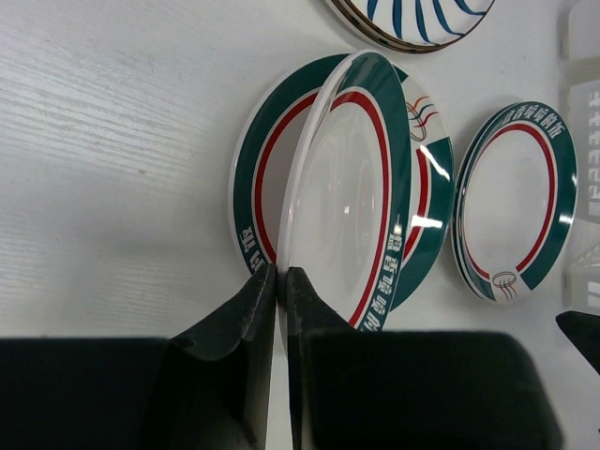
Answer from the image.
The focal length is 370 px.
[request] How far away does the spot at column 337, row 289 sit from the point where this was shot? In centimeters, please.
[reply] Roughly 24.3 cm.
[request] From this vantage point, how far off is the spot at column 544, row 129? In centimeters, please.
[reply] Roughly 36.4 cm.
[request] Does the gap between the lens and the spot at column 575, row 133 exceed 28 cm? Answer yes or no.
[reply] Yes.
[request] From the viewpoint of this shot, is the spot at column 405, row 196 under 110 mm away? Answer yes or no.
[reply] No.
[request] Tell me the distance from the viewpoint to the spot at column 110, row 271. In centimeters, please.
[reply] Roughly 20.9 cm.
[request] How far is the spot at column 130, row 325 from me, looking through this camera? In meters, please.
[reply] Roughly 0.219 m.
